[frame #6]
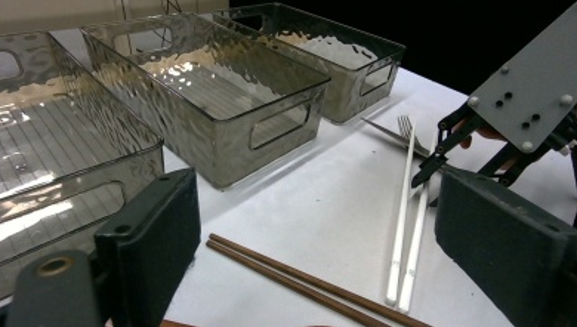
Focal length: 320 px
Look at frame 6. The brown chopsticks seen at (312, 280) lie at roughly 23.8 centimeters from the camera.
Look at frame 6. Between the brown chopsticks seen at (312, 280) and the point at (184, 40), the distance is 39.6 centimeters.
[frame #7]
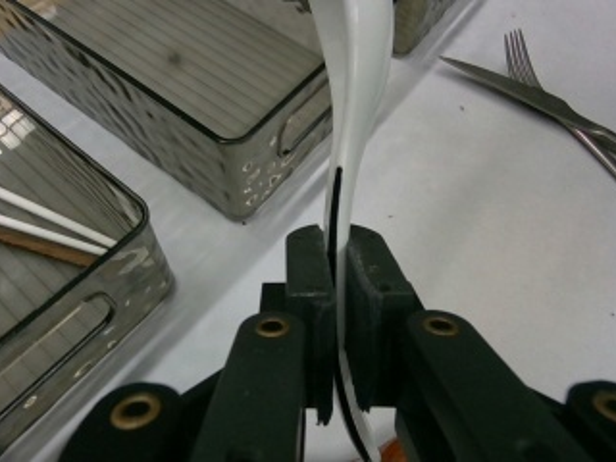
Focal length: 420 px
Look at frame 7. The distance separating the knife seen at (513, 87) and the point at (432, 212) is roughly 12.8 centimeters.
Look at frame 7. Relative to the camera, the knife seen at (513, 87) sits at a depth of 31.2 centimeters.
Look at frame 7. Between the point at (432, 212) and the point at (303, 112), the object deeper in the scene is the point at (432, 212).
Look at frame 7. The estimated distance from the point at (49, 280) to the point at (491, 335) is 24.4 centimeters.
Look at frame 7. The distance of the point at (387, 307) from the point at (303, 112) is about 17.2 centimeters.
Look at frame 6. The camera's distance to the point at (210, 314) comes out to 21.2 centimeters.
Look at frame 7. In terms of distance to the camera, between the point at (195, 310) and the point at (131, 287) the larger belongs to the point at (195, 310).
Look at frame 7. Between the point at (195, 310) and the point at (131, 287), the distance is 4.6 centimeters.
